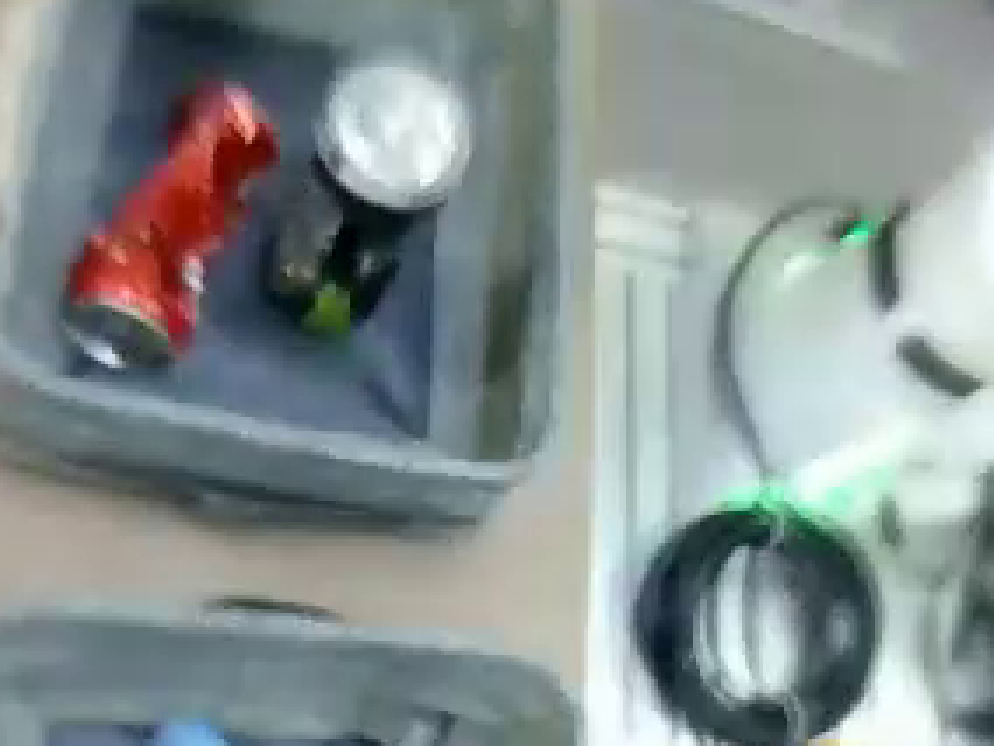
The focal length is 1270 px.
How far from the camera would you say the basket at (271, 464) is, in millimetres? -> 476 millimetres
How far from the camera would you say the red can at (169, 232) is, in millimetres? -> 511 millimetres
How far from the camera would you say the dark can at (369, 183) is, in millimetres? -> 443 millimetres
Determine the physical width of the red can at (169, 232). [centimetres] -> 4.6 centimetres
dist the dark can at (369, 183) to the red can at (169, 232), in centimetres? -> 10.6 centimetres
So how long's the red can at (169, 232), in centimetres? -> 13.1 centimetres
